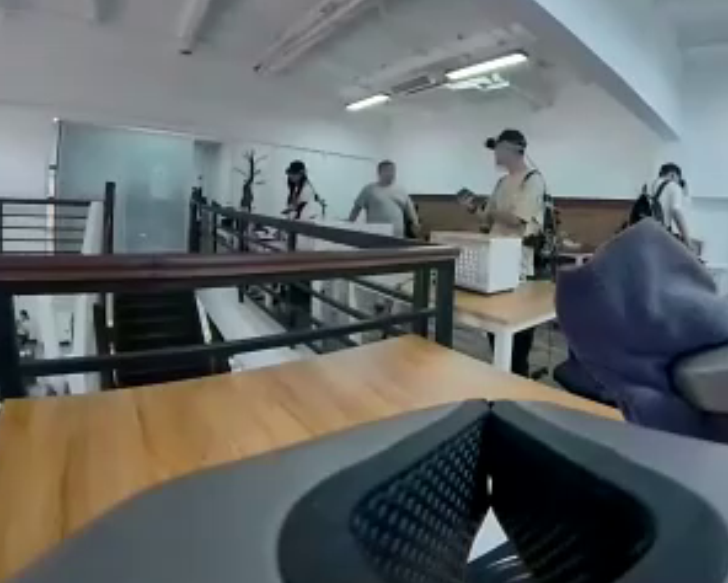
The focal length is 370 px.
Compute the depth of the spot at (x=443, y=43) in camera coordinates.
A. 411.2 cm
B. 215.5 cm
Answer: A
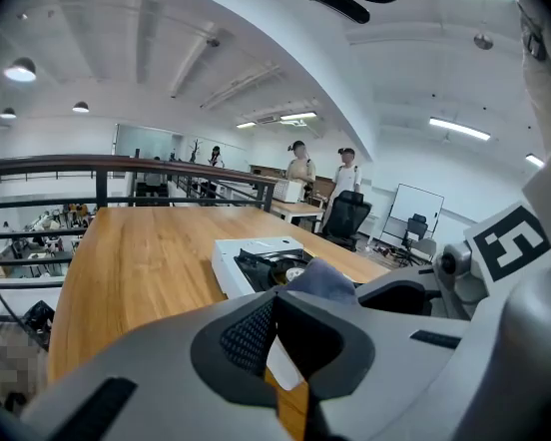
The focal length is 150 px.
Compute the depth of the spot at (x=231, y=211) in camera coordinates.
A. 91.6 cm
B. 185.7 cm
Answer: A
